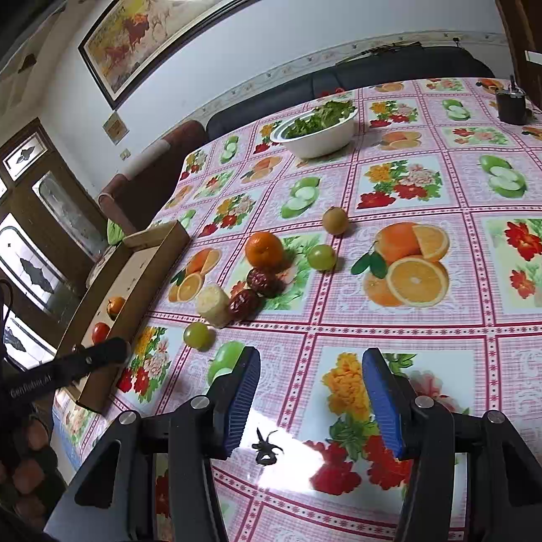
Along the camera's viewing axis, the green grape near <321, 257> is 21 cm out.
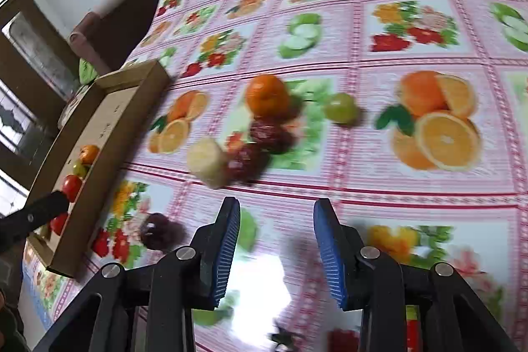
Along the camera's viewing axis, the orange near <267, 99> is 19 cm out.
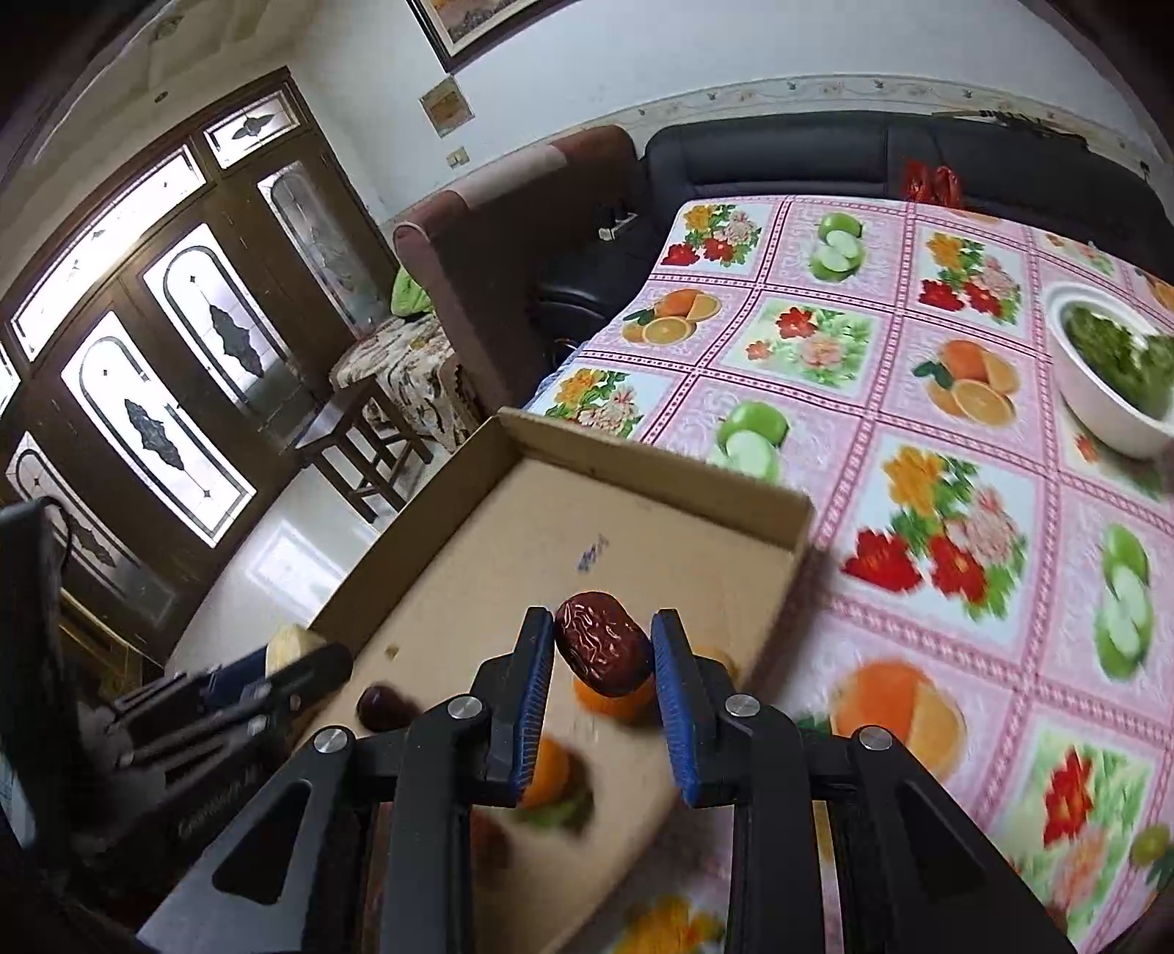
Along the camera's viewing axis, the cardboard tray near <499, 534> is 27 cm out.
